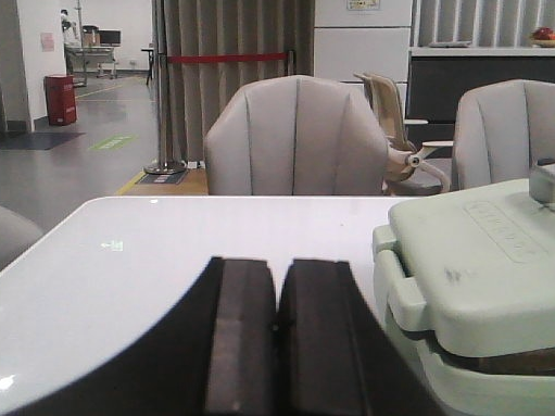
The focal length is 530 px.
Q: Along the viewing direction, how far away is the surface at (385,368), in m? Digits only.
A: 0.082
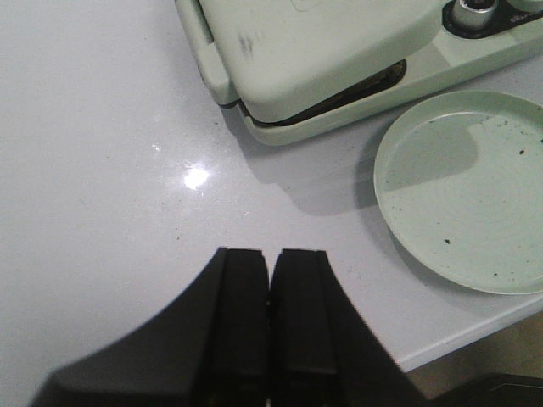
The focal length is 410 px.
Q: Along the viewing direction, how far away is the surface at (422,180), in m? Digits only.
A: 0.368
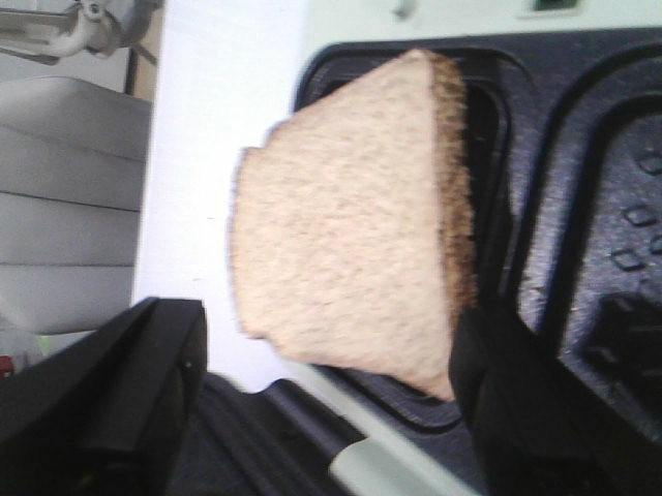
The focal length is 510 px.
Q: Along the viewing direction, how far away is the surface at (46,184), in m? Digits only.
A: 1.005
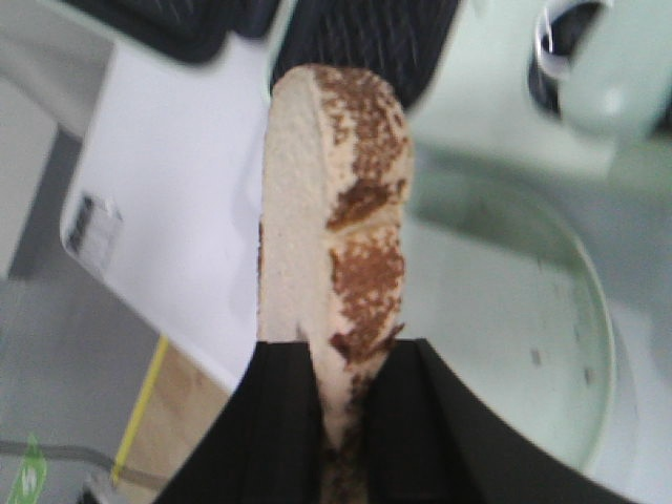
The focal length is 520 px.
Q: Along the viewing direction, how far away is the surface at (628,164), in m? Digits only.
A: 0.191
